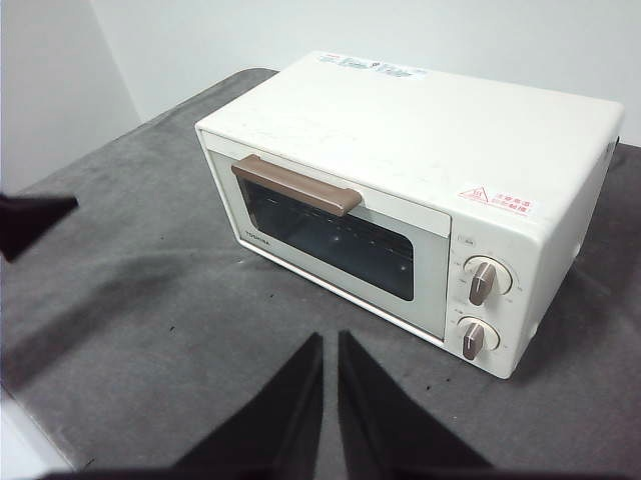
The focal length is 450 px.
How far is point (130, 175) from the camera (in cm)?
80.2
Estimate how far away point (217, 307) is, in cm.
55.4
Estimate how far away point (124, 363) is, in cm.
51.1
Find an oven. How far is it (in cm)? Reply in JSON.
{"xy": [421, 130], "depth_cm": 40.7}
